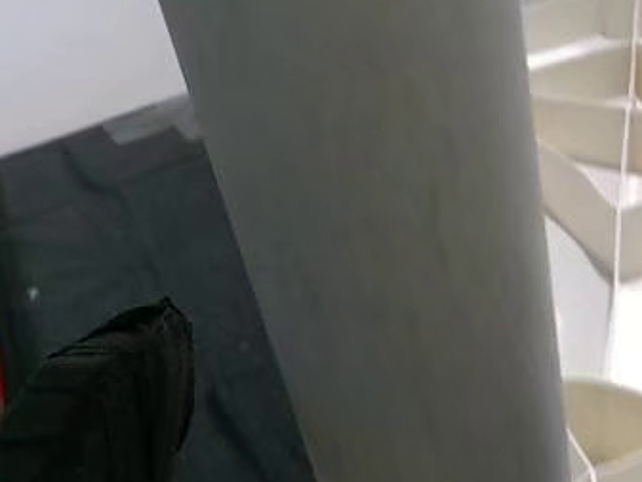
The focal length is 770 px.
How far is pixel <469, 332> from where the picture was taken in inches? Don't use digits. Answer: four inches
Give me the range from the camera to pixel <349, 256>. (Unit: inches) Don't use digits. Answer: three inches
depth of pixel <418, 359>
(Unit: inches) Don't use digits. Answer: four inches
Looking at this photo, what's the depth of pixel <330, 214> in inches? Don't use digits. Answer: three inches
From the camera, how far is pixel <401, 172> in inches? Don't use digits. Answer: three inches
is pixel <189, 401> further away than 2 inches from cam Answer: yes
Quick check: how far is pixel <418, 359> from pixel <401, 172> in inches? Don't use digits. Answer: one inch
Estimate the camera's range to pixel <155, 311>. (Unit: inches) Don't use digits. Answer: four inches
